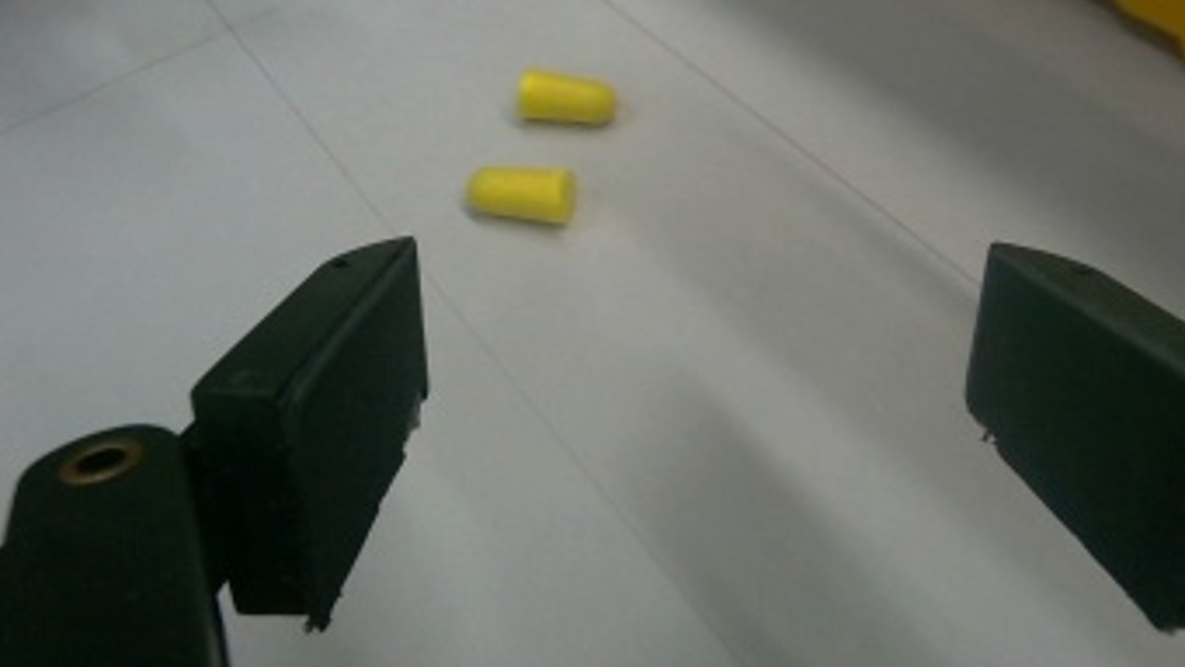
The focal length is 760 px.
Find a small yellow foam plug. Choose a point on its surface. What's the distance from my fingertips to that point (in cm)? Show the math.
Where the fingertips would meet: at (687, 293), depth ≈ 11.2 cm
Small yellow foam plug: at (529, 192), depth ≈ 17.4 cm
Ahead = object depth − fingertip depth = 17.4 − 11.2 = 6.2 cm
Right of the fingertips ≈ -3.1 cm
Down from the fingertips ≈ -1.9 cm
Distance = √(ahead² + right² + down²) = √(6.2² + (-3.1)² + (-1.9)²) = 7.2 cm
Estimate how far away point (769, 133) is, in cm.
19.6
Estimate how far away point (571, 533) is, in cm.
14.2
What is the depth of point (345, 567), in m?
0.074
